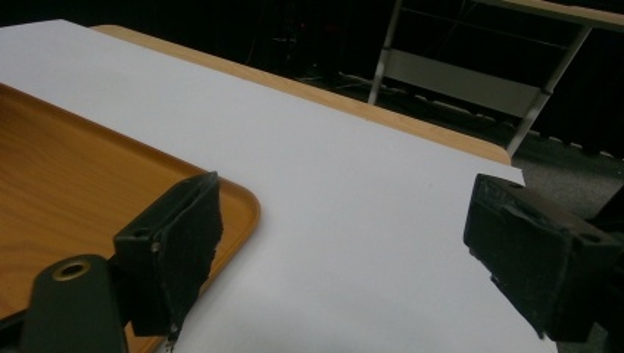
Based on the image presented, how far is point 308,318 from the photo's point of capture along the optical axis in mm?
205

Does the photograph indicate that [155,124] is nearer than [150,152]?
No

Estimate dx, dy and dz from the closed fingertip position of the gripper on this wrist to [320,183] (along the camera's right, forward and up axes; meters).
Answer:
(0.000, 0.203, 0.000)

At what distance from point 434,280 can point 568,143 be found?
7.334 feet

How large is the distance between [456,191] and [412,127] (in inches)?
6.71

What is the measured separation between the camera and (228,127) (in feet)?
1.228

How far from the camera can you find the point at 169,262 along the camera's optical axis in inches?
2.60

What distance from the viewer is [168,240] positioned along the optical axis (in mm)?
65

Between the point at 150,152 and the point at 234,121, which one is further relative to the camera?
the point at 234,121

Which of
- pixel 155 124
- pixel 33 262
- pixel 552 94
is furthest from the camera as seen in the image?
pixel 552 94

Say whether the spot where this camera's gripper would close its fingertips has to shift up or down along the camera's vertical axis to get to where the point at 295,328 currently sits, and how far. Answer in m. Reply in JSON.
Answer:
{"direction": "down", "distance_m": 0.089}

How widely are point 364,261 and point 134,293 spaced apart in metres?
0.203

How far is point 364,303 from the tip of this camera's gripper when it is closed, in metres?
0.136

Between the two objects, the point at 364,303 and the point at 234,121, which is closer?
the point at 364,303

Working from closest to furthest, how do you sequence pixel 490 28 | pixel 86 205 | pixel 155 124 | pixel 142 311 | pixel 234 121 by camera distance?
pixel 142 311, pixel 86 205, pixel 155 124, pixel 234 121, pixel 490 28

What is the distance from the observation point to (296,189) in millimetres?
304

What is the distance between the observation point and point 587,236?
6.2 centimetres

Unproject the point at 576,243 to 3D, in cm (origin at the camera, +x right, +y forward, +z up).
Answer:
(5.1, 6.1, -1.3)

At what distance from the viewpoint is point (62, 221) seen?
0.235m

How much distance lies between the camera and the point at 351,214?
288 mm

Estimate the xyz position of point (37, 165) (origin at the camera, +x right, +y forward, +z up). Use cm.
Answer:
(-23.9, 27.7, 0.9)

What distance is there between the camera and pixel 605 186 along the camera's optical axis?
1.608 metres

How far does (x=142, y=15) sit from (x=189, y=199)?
1583 mm

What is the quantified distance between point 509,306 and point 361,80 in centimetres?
190.6

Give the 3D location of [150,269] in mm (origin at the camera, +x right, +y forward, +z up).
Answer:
(-32, 63, -19)

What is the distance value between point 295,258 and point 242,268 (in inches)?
1.56

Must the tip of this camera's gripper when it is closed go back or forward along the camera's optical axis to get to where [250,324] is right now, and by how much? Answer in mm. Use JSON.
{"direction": "forward", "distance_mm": 84}
